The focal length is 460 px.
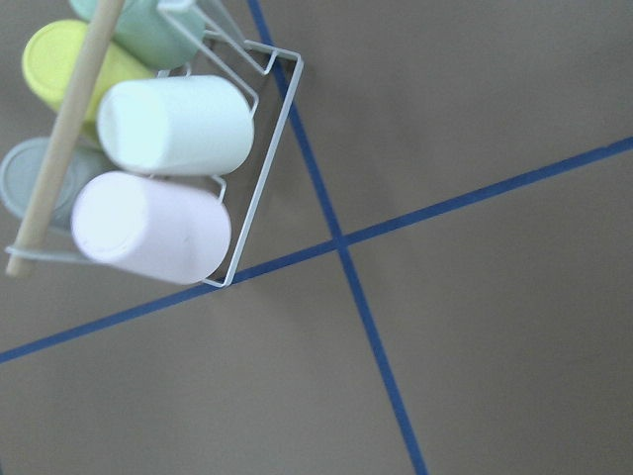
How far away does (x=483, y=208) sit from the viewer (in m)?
0.388

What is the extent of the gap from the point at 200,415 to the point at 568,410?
311 millimetres

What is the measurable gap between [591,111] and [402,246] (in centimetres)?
19.1

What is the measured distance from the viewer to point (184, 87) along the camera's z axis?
0.982 feet

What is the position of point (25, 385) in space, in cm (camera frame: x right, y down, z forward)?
(-28.9, 14.4, 45.4)

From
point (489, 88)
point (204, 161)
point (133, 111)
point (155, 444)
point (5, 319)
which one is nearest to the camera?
point (133, 111)

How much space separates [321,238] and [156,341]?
184 millimetres

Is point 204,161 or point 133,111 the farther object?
point 204,161

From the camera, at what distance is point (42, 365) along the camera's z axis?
0.452m

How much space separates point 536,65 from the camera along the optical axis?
15.35 inches

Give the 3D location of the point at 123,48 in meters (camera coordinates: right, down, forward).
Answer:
(-0.132, -0.130, 0.313)

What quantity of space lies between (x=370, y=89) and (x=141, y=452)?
39.4 cm

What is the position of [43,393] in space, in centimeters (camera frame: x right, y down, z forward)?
(-26.9, 15.0, 45.0)

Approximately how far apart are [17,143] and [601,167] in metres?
0.556

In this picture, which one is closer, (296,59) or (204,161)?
(204,161)

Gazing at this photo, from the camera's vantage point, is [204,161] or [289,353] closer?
[204,161]

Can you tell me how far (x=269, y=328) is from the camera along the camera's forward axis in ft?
1.357

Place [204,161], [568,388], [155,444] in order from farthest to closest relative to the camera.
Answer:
1. [155,444]
2. [568,388]
3. [204,161]

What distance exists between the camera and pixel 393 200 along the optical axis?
403 mm

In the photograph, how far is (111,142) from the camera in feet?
0.935

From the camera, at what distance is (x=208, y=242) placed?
1.031ft

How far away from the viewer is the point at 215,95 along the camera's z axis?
312mm

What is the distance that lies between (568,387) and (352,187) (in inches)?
9.43
